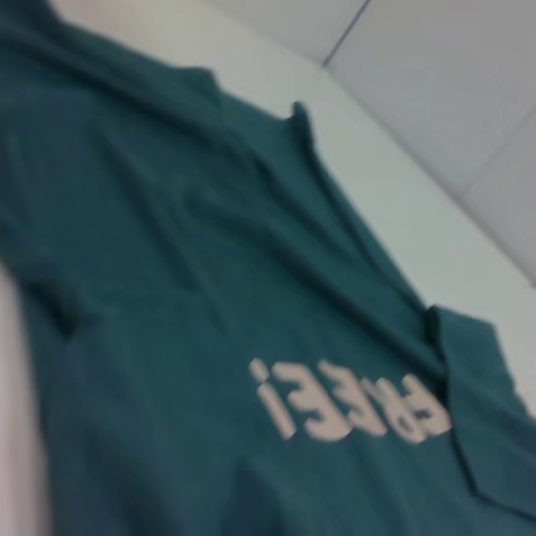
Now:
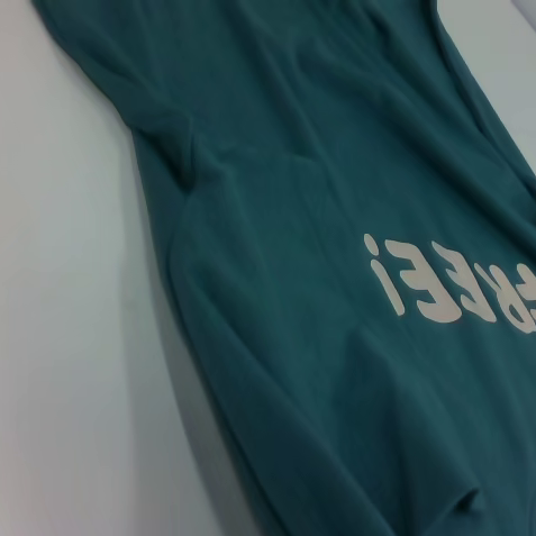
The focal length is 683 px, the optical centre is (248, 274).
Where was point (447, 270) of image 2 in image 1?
[336, 387]
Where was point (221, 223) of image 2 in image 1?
[103, 363]
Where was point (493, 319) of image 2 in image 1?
[383, 432]
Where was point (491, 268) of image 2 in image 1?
[379, 381]
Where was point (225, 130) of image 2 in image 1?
[110, 273]
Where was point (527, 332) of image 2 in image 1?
[417, 441]
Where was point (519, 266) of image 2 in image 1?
[406, 378]
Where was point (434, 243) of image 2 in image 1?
[322, 362]
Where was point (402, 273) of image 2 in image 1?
[292, 395]
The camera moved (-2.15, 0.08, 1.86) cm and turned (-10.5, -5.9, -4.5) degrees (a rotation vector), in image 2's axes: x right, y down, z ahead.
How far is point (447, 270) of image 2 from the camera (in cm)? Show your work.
Same point in image 1: (336, 387)
Lens distortion: small
Without the rotation = (336, 387) rotated by (10.5, 5.9, 4.5) degrees = (403, 271)
Parallax in x = 403 - 447 = -44 px
Pixels from centre = 403 - 248 = 155 px
Depth = (focal length · move right - pixels from centre · move ahead) / parallax = (683 · (-2.15) - 155 · 1.86) / (-44) = (-1468.45 - 288.3) / (-44) = -1756.75 / (-44) = 39.9 cm
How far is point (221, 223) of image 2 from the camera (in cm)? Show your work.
Same point in image 1: (103, 363)
Lens distortion: small
Without the rotation = (103, 363) rotated by (10.5, 5.9, 4.5) degrees = (174, 228)
Parallax in x = 174 - 221 = -47 px
Pixels from centre = 174 - 248 = -74 px
Depth = (focal length · move right - pixels from centre · move ahead) / parallax = (683 · (-2.15) - (-74) · 1.86) / (-47) = (-1468.45 - (-137.64)) / (-47) = -1330.81 / (-47) = 28.3 cm
